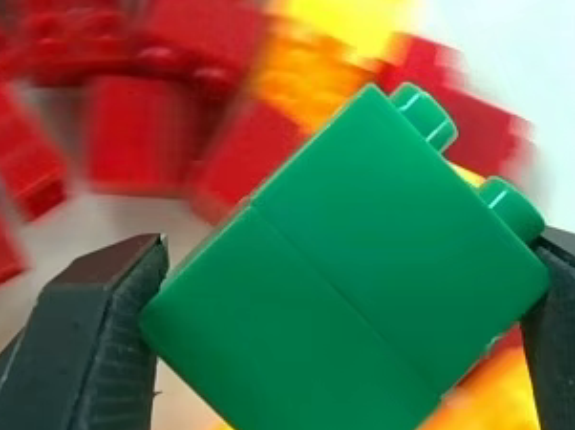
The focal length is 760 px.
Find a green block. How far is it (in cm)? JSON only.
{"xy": [249, 325], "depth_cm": 8.8}
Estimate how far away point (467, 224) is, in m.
0.09
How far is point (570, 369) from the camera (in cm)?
8.4
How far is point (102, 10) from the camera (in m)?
0.17
